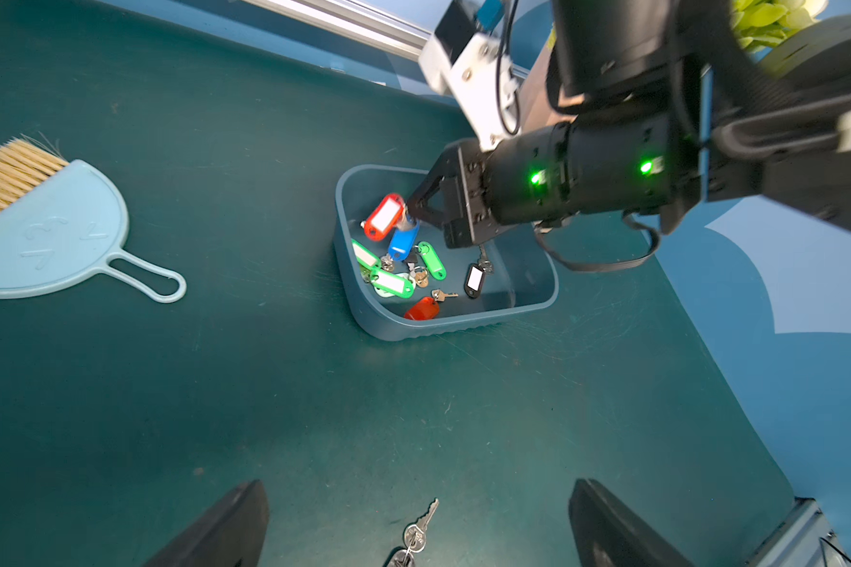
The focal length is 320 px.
Query: Which side of the pale-tagged key at <413, 536>, left or right from the camera's view, is nearer to the pale blue dustpan for a hand to reach in?
Result: Left
Query: To crop this photo so the pale blue dustpan is cut out but the pale-tagged key at <413, 536> stays in, which side should be trimmed: left or right?
Result: Left
